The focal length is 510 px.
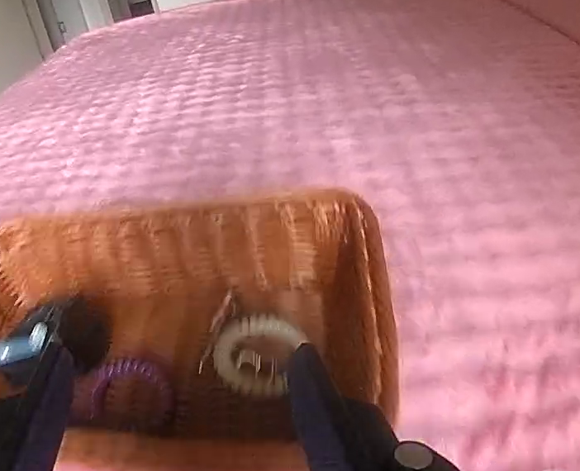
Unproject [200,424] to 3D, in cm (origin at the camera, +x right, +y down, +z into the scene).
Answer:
(-4.4, 9.9, 25.1)

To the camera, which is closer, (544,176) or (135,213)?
(135,213)

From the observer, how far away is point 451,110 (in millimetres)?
536

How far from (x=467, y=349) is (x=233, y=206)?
17.2 centimetres

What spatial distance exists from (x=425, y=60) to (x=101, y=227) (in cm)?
52.7

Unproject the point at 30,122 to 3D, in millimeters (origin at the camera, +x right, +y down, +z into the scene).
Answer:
(-395, -178, 703)

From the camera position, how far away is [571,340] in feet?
0.902

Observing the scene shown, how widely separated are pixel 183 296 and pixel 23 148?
17.03 inches

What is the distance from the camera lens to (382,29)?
0.828 m

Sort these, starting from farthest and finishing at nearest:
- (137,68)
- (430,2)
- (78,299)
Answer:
(430,2)
(137,68)
(78,299)

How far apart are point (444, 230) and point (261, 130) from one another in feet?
0.829

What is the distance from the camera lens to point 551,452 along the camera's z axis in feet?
0.722

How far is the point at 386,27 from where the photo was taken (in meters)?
0.831

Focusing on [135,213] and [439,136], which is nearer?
[135,213]

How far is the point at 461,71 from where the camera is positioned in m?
0.626

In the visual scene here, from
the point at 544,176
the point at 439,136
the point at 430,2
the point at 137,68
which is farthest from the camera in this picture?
the point at 430,2

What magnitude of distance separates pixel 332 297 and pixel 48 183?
0.367 metres

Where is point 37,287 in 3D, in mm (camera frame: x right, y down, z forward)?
(-190, 41, 352)

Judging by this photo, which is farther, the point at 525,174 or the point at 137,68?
the point at 137,68

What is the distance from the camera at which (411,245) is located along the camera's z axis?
36.2 cm

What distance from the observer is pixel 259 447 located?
0.607 ft

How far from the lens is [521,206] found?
0.383 metres
